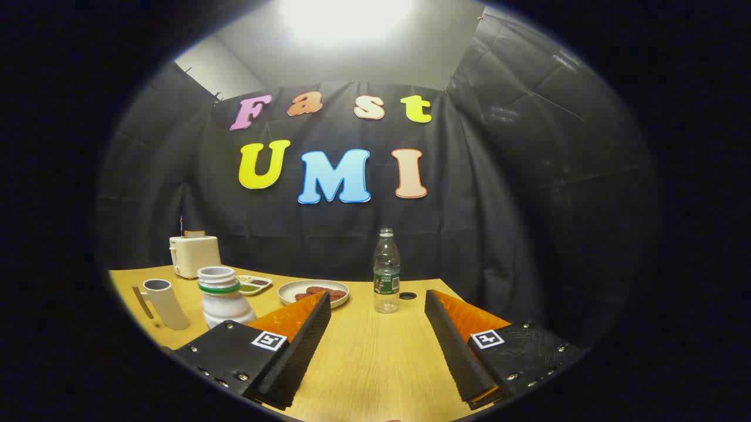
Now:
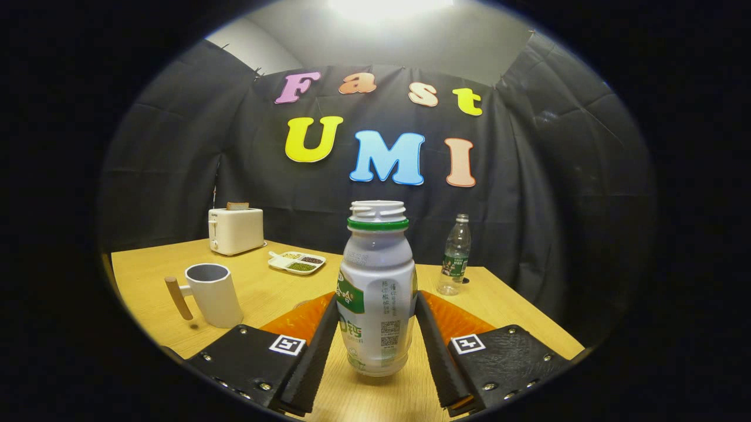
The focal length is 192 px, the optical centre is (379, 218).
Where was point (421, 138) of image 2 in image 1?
[366, 153]
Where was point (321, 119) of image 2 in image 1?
[270, 144]
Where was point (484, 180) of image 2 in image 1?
[437, 188]
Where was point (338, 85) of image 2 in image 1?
[287, 107]
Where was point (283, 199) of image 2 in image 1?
[239, 226]
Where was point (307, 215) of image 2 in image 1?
[262, 239]
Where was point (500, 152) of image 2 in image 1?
[452, 158]
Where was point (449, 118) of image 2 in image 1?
[396, 128]
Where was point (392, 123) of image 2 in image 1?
[338, 141]
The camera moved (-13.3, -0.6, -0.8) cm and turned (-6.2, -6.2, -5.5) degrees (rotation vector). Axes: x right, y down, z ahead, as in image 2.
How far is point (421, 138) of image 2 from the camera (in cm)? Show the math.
In image 1: (366, 153)
Lens distortion: too large to triangulate
Depth: about 81.7 cm
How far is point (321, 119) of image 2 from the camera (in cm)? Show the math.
In image 1: (270, 144)
Lens distortion: too large to triangulate
Depth: about 82.9 cm
